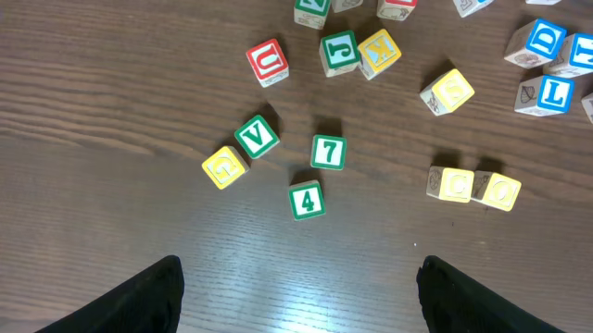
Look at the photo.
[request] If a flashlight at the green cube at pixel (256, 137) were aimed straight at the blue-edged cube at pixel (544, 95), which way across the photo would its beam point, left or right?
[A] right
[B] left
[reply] A
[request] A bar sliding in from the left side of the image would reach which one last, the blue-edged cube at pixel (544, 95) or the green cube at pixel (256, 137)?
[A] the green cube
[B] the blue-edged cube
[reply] B
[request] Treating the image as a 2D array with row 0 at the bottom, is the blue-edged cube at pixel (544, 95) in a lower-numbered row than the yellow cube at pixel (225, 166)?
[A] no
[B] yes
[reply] A
